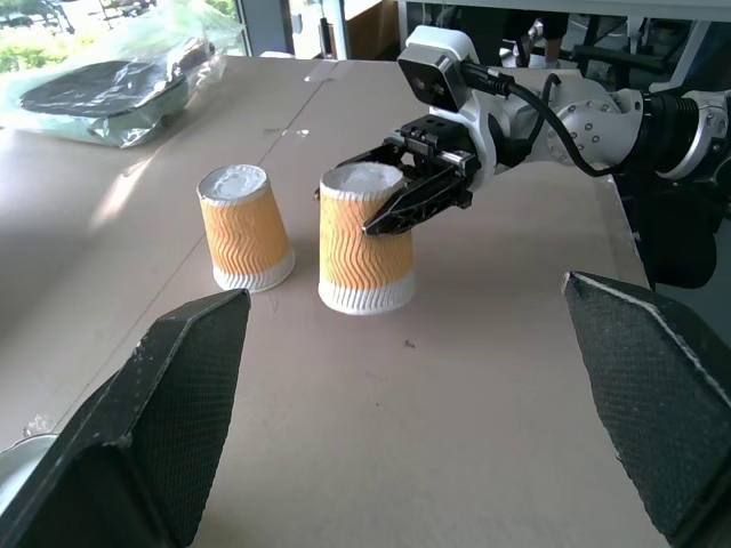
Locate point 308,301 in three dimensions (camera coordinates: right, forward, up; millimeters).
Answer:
(-44, 358, -20)

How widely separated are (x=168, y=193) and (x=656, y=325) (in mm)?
497

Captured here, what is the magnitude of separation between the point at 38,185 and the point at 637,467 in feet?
2.02

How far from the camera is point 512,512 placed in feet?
0.79

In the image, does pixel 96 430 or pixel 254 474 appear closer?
pixel 96 430

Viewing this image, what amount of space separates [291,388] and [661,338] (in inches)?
10.19

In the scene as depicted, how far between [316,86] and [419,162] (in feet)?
1.40

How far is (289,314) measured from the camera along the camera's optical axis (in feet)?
1.15

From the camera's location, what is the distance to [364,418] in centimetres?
28.4

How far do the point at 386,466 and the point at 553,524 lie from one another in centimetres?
9.3

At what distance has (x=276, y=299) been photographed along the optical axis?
1.185 feet

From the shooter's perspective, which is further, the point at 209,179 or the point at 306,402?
the point at 209,179

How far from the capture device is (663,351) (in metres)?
0.07

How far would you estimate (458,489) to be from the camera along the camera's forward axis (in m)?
0.25

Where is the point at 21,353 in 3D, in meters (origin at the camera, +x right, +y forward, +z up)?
(-0.254, 0.330, -0.057)

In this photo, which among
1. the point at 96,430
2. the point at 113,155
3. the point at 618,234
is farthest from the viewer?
the point at 113,155

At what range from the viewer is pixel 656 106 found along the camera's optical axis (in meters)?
0.33

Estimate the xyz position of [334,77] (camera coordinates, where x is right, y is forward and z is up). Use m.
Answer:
(-0.048, 0.705, 0.314)

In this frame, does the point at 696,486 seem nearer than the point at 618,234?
Yes

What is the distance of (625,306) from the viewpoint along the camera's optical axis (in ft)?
0.26

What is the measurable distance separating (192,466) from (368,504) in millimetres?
202

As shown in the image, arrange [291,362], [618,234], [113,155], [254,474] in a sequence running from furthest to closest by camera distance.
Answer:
[113,155] > [618,234] > [291,362] > [254,474]

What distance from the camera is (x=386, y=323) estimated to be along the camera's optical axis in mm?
338
